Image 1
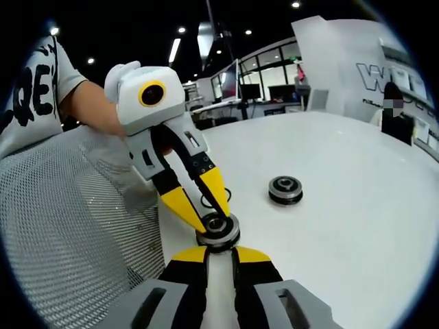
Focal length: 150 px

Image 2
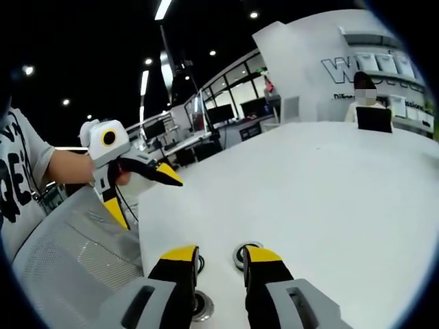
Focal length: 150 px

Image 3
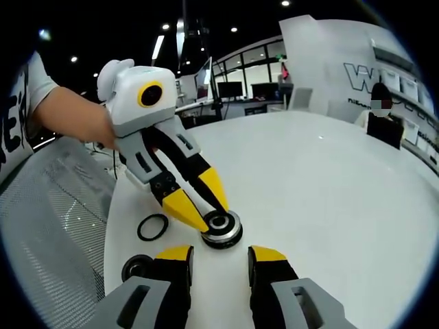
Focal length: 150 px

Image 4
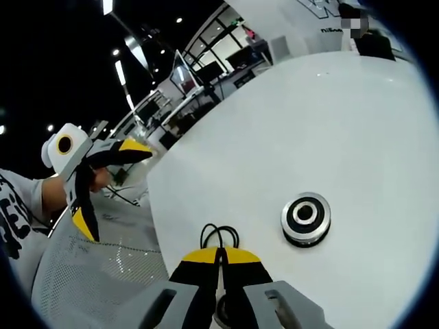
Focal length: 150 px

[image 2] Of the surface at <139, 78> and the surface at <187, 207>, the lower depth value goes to the surface at <187, 207>.
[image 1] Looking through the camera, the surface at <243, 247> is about 4.0 in away.
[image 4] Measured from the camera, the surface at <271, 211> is 5.4 in away.
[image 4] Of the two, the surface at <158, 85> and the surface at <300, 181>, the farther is the surface at <158, 85>.
